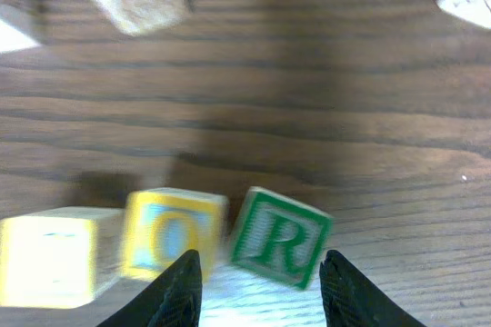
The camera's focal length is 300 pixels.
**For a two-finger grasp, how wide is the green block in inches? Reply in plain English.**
Probably around 1.2 in.

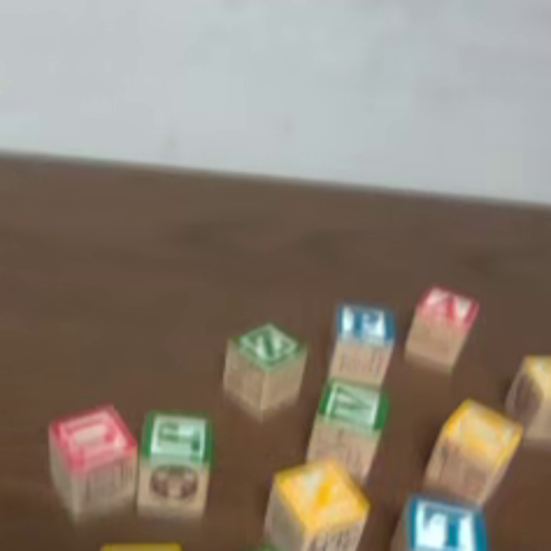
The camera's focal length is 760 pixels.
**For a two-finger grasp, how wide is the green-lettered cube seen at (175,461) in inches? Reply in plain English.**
Probably around 1.2 in.

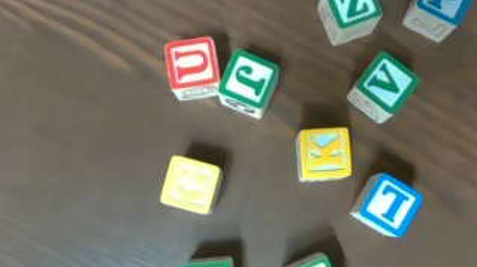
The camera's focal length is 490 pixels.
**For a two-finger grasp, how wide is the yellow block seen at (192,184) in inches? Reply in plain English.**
Probably around 1.2 in.

